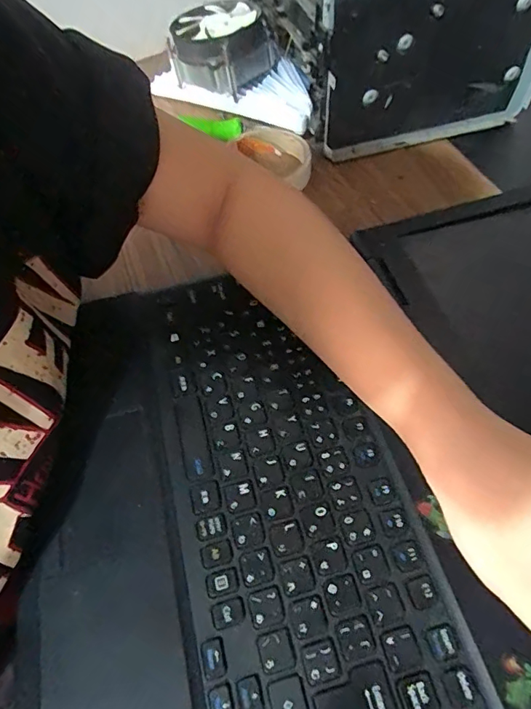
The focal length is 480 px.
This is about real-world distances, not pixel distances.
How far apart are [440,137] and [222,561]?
0.443 m

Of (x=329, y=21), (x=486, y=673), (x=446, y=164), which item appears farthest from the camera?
(x=446, y=164)

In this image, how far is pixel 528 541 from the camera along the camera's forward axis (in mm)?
160

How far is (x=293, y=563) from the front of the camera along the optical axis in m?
0.252

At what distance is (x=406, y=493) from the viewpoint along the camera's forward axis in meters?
0.268

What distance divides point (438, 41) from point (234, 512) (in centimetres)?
40.7

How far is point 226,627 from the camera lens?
0.239 metres

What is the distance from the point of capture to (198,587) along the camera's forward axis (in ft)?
0.819

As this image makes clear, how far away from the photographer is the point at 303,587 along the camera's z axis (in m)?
0.246

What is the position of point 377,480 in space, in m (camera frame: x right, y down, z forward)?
(0.064, 0.072, 0.274)

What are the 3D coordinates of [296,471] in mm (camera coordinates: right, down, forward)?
(18, 67, 279)

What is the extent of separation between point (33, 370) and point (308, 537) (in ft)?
0.560

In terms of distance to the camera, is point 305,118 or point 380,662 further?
point 305,118

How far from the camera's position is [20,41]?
231 mm

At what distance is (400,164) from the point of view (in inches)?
18.33

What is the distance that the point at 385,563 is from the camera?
0.820 feet

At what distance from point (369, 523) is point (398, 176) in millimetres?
334

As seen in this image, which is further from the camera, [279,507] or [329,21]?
[329,21]

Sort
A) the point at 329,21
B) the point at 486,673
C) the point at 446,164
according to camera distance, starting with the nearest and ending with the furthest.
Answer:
the point at 486,673 → the point at 329,21 → the point at 446,164

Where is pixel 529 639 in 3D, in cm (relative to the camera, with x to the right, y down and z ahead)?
(12.4, 13.4, 22.9)

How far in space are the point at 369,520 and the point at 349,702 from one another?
0.268 feet

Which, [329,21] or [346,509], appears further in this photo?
[329,21]

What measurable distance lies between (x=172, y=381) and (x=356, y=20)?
313mm
